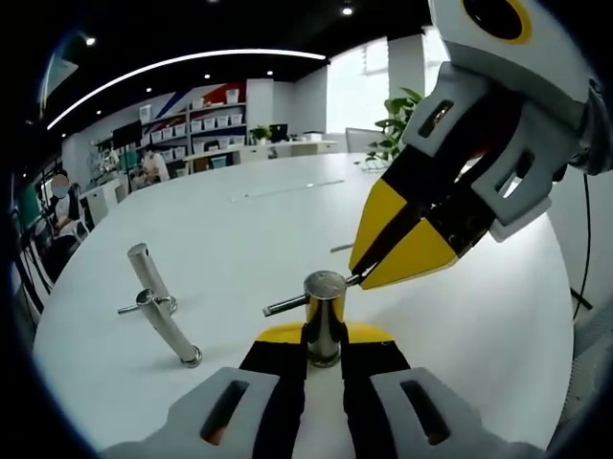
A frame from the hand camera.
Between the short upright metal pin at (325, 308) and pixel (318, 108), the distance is 4.95 meters.
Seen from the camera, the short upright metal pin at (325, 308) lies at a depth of 0.09 meters.
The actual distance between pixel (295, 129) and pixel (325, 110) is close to 1.41 meters.
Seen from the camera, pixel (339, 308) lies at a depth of 0.09 meters.
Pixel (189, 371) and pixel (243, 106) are 5.42 meters apart.
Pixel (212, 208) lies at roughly 0.36 meters from the camera.
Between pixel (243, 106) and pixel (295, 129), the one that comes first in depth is pixel (243, 106).
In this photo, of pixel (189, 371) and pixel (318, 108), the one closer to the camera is pixel (189, 371).
